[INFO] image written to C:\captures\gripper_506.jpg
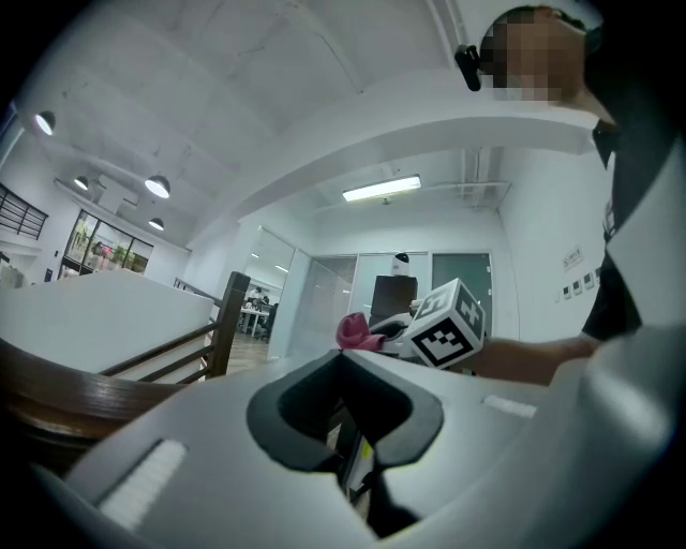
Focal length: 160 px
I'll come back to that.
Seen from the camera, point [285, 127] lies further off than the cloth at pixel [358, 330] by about 1.60 meters.
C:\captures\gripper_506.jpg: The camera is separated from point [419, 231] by 2.44 meters.
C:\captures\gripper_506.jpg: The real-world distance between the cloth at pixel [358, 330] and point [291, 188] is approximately 1.45 meters.
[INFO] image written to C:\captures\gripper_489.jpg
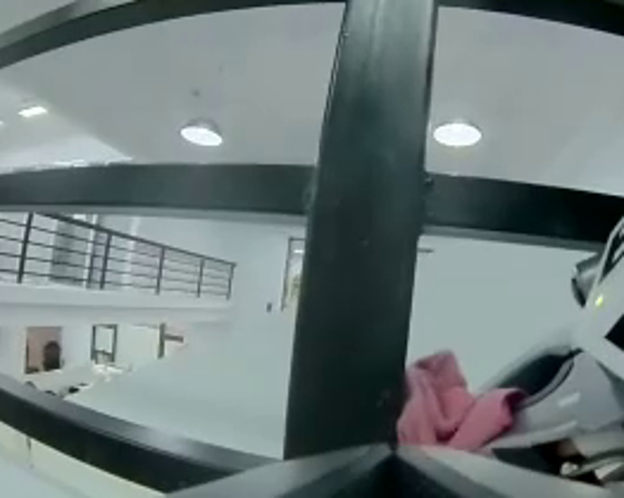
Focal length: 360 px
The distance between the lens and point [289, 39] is 3.94 meters.
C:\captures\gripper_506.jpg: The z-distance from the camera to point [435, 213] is 2.38 meters.
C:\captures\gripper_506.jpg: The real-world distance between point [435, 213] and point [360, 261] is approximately 1.51 meters.
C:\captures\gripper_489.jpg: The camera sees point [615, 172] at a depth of 2.44 meters.
